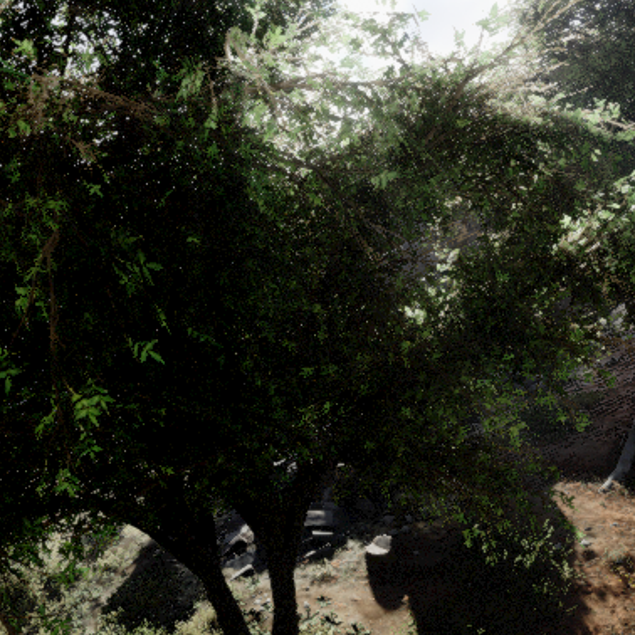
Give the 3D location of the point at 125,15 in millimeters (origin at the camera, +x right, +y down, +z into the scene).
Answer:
(-1264, -1904, 3643)

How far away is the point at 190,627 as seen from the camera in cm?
772

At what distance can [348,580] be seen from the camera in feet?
28.9

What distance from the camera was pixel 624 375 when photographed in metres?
15.5

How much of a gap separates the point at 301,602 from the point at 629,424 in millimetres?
7642

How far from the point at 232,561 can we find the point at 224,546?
2.52 ft

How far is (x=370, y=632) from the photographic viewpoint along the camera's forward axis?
24.0ft

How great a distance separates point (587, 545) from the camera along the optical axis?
8334mm

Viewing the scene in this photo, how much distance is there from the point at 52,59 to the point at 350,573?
8503mm

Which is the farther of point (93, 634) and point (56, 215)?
point (93, 634)

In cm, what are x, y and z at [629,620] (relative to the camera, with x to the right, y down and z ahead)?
(405, 402, 709)

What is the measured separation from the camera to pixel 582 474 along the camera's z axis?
1037 cm

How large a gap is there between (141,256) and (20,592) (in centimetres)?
1197

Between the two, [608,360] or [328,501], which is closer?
[328,501]

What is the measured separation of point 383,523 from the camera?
10.3 m

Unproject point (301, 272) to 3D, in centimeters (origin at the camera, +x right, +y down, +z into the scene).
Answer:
(-12, -25, 341)

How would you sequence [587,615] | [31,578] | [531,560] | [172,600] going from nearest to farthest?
[587,615], [531,560], [172,600], [31,578]

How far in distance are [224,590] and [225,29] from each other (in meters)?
5.52

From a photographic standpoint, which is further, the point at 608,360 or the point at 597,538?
the point at 608,360

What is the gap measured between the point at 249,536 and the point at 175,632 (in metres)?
2.79

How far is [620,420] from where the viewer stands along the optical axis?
38.2ft

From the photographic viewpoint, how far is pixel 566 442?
11330mm

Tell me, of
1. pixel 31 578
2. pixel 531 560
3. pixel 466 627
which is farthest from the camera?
pixel 31 578
